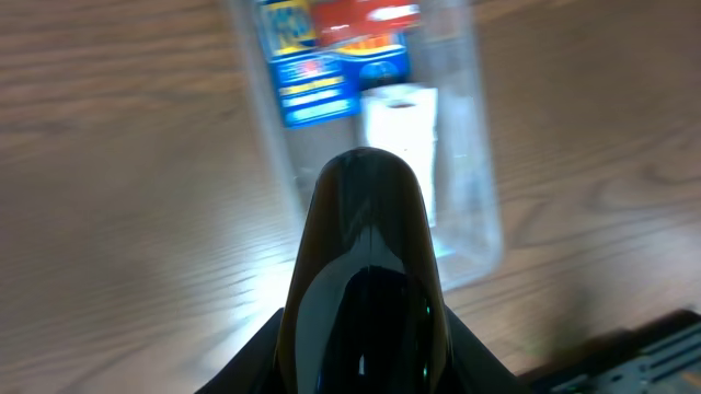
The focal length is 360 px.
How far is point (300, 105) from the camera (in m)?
0.26
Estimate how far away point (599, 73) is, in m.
0.35
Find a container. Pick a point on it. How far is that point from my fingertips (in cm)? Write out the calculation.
Where the fingertips would meet: at (349, 323), depth ≈ 9.5 cm
Container: at (444, 171), depth ≈ 33.3 cm
Forward = object depth - fingertip depth = 33.3 - 9.5 = 23.8 cm
Right of the fingertips ≈ 8.6 cm
Down from the fingertips ≈ -5.9 cm
Distance = √(forward² + right² + down²) = √(23.8² + 8.6² + (-5.9)²) = 26.0 cm
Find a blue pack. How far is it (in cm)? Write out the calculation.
Location: (320, 78)
Edge pixels: (269, 65), (401, 34)
Apparent size = √((401 - 269)² + (65 - 34)²) = 136 px
Actual size ≈ 10.2 cm
Distance from the camera = focal length · actual size / apparent size = 360 · 10.2 / 136 = 27.0 cm
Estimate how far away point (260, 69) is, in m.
0.28
